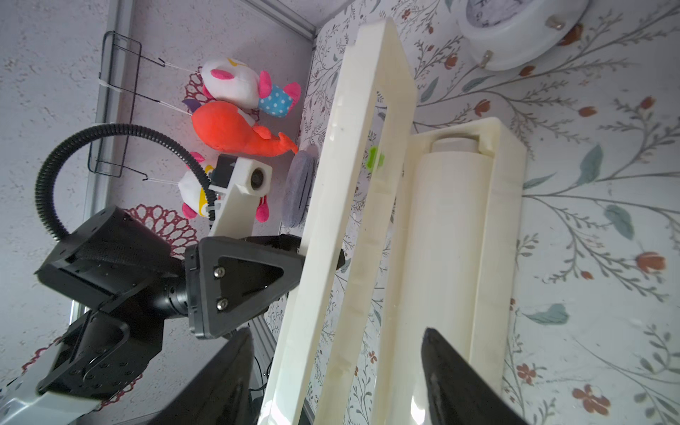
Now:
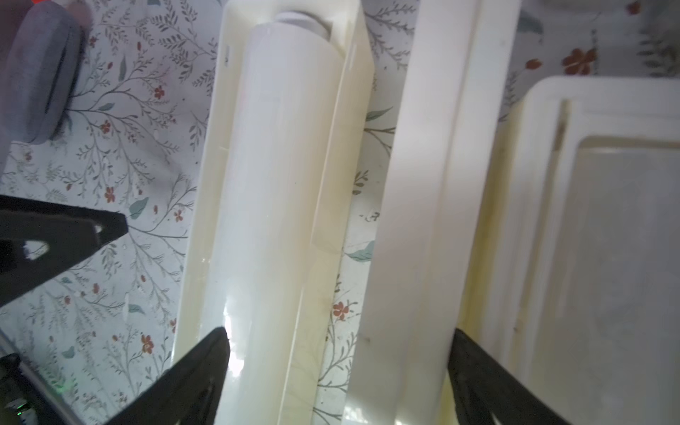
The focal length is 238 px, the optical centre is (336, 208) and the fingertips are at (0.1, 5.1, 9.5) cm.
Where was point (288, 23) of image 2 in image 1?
[447, 148]
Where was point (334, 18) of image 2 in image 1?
[480, 132]
